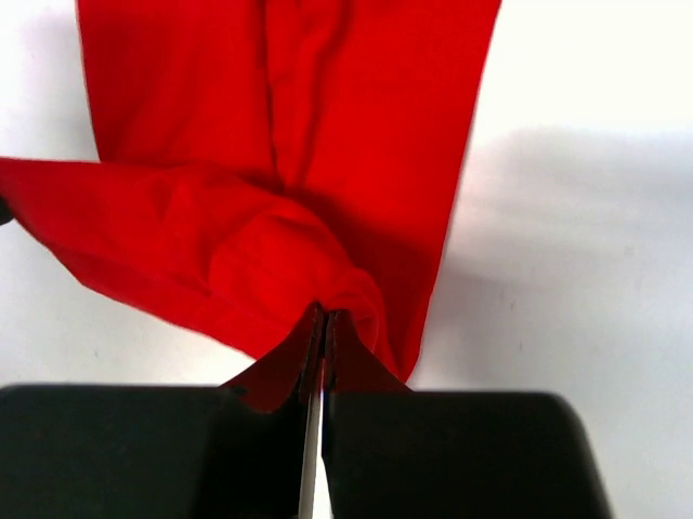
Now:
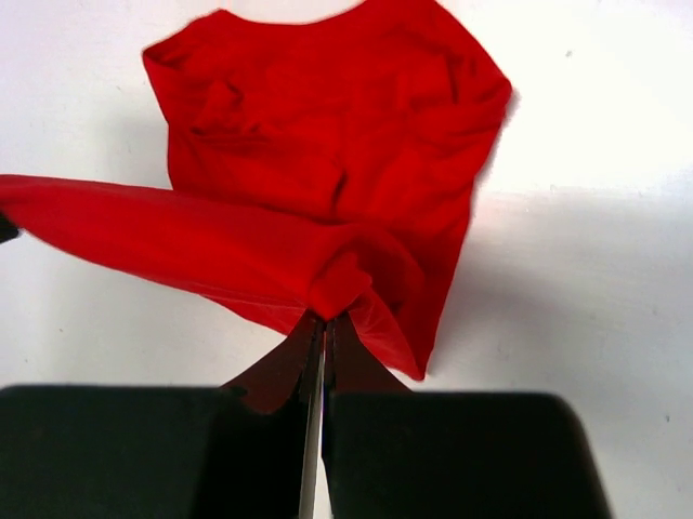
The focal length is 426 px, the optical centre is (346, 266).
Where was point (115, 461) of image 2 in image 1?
on the gripper
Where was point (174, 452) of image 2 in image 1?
on the gripper
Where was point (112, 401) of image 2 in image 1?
on the gripper
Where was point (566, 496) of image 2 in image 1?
on the gripper
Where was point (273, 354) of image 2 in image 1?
on the gripper
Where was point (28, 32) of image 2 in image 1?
out of view
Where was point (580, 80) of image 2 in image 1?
out of view
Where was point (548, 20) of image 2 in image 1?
out of view
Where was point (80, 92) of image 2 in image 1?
out of view
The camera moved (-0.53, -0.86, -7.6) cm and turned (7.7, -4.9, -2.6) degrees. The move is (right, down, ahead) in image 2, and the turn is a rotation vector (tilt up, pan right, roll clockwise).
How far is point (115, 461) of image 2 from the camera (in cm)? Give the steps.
Match in image 1: it moves with the camera, so can't triangulate
Estimated depth ≈ 3.0 cm
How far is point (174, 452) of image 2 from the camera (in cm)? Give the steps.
Match in image 1: it moves with the camera, so can't triangulate
Estimated depth ≈ 3.1 cm
